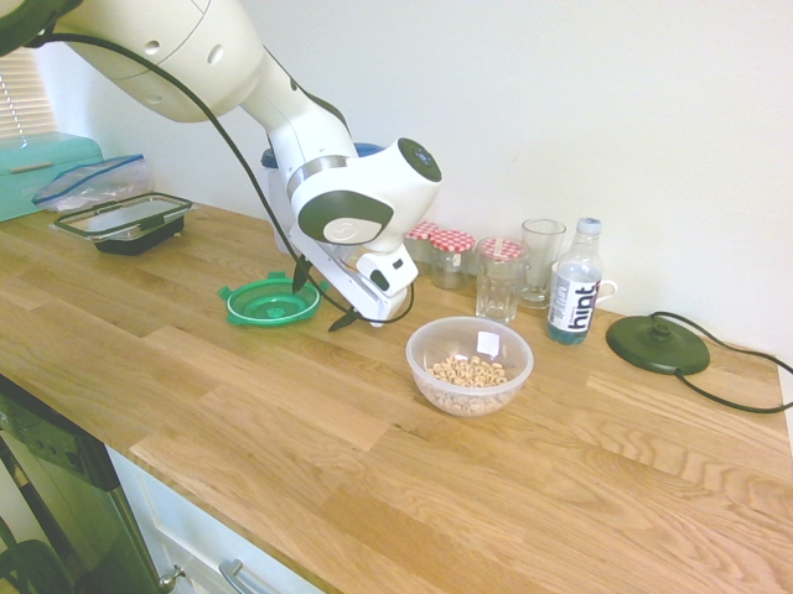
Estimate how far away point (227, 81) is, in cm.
35.2
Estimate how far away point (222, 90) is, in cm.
35.5
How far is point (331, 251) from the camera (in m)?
0.704
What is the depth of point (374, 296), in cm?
69.3
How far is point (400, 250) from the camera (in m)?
0.682
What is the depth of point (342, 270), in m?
0.704
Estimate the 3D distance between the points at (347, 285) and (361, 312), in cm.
4.5
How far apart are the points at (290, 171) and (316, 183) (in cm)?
4.9
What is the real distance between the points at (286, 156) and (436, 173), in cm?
17.4
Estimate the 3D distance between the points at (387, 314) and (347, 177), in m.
0.225
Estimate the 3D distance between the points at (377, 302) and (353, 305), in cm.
4.7
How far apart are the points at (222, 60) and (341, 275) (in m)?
0.396
